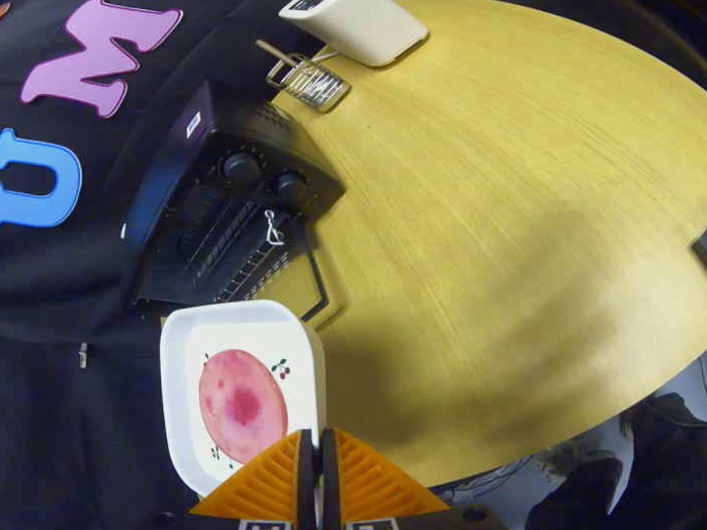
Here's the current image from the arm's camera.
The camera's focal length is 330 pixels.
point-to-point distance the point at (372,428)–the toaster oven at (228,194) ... 13.1 inches
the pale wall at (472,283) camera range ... not in this picture
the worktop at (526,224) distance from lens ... 10.5 inches
